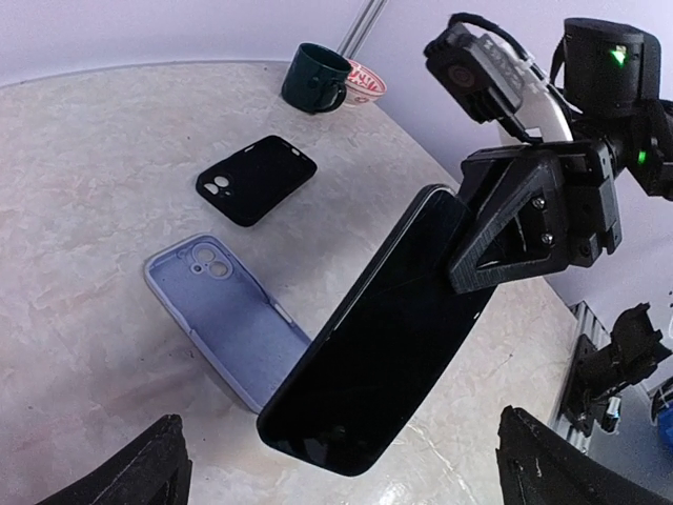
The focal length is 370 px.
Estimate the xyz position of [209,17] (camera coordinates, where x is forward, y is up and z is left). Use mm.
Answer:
(480, 371, 201)

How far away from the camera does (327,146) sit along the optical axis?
508mm

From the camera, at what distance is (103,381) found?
0.205m

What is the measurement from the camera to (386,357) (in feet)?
0.535

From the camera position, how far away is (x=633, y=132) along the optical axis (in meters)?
0.187

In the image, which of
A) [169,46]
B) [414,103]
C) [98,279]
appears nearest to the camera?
[98,279]

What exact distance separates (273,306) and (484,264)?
184mm

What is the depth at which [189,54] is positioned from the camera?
20.16 inches

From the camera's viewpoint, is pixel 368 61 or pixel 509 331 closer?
pixel 509 331

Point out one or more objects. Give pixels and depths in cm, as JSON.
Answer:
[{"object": "black case", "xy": [256, 179], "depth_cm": 38.8}, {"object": "lavender phone case", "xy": [226, 316], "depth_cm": 27.9}, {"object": "dark mug", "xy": [315, 77], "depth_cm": 49.4}]

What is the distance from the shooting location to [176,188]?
0.336 meters

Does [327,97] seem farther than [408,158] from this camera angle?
No

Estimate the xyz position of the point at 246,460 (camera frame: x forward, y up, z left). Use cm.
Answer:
(22.1, -14.0, 6.2)

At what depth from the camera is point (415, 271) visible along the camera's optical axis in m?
0.162

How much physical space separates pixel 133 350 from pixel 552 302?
1.979 ft

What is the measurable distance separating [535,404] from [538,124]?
0.353 metres

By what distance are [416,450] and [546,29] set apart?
26.43 inches

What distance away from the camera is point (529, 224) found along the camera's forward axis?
0.578 ft
